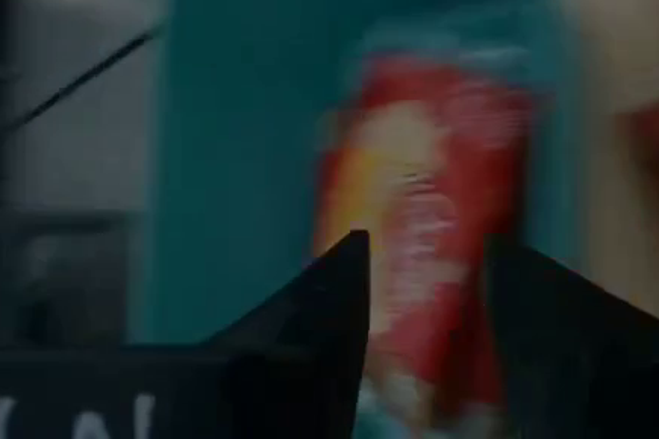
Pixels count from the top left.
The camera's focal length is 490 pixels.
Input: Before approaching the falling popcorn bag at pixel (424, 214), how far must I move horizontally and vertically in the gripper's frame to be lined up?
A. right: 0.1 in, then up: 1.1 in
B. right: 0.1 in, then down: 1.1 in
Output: B
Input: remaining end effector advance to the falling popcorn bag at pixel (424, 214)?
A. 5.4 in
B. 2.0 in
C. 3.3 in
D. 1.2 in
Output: C
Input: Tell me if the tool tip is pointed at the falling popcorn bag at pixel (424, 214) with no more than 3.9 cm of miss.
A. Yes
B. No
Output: A
